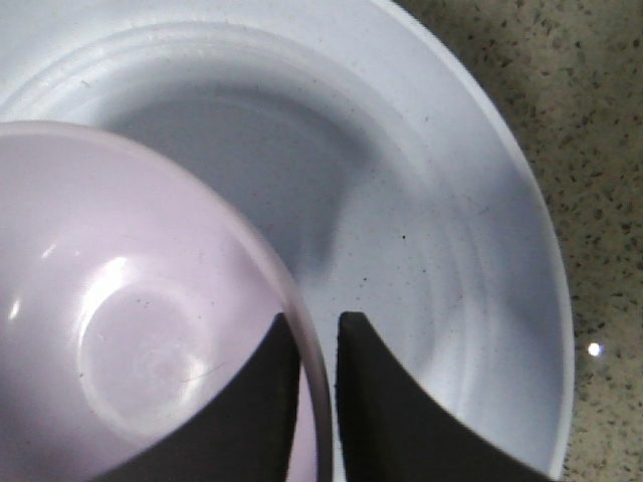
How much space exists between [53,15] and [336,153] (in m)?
0.10

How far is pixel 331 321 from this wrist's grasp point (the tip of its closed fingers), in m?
0.03

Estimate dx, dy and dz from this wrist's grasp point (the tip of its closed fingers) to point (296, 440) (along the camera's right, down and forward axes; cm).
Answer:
(-0.6, 2.4, 0.4)

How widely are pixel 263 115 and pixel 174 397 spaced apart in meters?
0.09

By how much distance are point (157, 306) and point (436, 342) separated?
84 mm

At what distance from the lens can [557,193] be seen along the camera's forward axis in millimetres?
142

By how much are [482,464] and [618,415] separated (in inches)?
3.86

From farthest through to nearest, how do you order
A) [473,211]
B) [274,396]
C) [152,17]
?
[152,17] > [473,211] > [274,396]

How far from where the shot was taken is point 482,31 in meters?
0.15

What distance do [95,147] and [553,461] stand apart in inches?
4.98

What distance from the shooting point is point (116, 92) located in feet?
0.52

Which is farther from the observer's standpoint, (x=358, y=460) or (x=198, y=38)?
(x=198, y=38)

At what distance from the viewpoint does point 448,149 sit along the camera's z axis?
0.13 meters

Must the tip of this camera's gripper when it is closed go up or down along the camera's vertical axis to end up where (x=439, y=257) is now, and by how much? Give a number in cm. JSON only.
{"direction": "up", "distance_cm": 2.1}

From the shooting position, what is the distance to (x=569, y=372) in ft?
0.38

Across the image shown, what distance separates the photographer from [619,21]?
0.14 meters

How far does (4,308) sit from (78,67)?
0.249 feet

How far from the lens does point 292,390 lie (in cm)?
9.6

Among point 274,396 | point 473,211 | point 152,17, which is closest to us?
point 274,396

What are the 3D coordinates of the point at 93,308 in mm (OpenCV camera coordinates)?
(-70, 26, 155)

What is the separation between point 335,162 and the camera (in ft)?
0.49

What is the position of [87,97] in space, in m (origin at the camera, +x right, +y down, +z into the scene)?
(-0.074, -0.041, 0.158)

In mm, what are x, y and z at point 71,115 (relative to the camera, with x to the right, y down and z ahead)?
(-80, -35, 159)

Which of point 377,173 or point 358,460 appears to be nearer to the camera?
point 358,460

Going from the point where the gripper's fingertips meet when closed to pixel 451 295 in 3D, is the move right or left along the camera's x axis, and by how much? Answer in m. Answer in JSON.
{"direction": "right", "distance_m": 0.036}

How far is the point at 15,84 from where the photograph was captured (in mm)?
153

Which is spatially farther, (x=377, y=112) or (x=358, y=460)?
(x=377, y=112)
